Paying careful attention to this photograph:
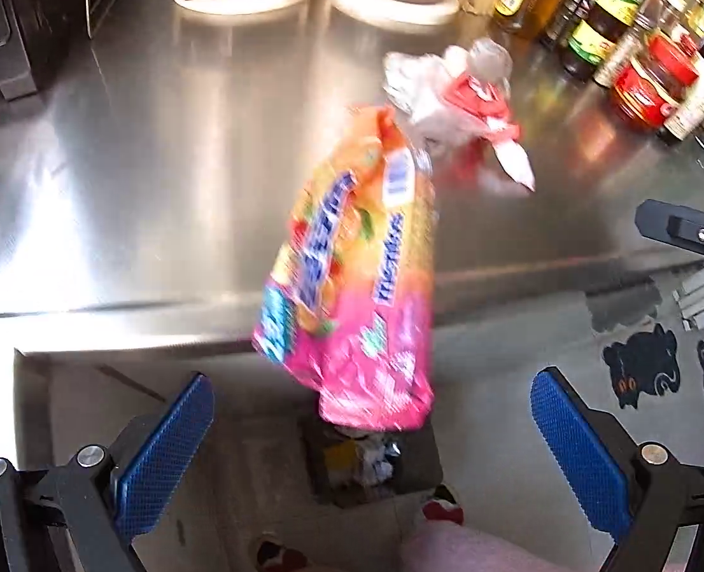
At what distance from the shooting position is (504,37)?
366mm

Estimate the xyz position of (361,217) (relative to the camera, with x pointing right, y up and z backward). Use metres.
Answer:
(0.005, 0.037, -0.208)

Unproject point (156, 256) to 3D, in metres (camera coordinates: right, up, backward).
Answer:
(-0.101, 0.014, -0.184)

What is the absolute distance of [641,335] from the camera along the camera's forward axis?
4.072 feet

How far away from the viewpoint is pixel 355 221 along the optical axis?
0.678 feet

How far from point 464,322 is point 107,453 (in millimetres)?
188

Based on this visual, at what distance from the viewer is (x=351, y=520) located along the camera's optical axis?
82.0cm

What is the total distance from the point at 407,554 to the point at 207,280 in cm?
77.4

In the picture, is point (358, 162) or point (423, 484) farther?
point (423, 484)

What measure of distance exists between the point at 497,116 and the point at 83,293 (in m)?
0.27

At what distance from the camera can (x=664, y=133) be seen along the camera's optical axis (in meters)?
0.36

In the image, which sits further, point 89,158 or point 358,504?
point 358,504

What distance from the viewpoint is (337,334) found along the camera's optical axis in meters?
0.18

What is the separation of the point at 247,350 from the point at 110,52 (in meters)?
0.28

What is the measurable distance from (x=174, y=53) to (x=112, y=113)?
79 millimetres

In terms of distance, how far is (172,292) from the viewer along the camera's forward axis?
0.18 m

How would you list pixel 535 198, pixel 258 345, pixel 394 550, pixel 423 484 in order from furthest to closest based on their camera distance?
1. pixel 394 550
2. pixel 423 484
3. pixel 535 198
4. pixel 258 345

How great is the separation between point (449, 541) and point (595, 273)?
1.909 ft

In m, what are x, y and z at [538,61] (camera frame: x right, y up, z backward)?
(0.212, 0.257, -0.359)

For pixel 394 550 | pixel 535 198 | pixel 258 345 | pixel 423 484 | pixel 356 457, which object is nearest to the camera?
pixel 258 345

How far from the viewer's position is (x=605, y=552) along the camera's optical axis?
87.2cm

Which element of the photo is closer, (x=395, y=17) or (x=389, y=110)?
(x=389, y=110)

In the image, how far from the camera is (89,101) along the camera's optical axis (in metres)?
0.22
